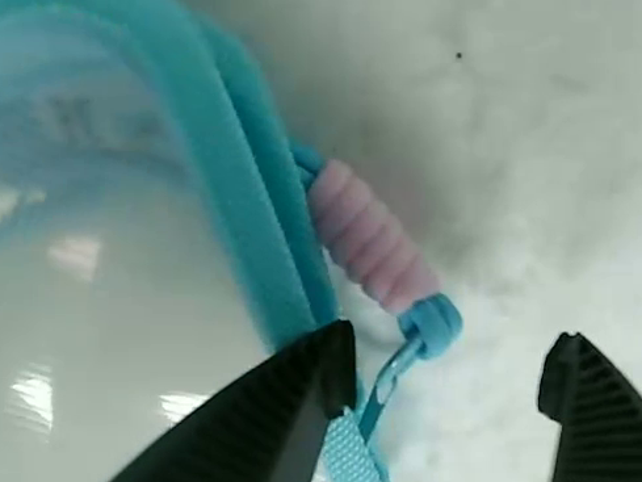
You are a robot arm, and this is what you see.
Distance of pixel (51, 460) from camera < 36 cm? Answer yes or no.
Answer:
Yes
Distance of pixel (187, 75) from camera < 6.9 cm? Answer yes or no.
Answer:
No
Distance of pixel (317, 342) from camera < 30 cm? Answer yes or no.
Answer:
Yes
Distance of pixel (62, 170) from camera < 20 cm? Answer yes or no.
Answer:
Yes
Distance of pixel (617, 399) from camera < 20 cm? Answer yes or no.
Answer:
Yes
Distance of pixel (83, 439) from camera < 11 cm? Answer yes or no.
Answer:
No
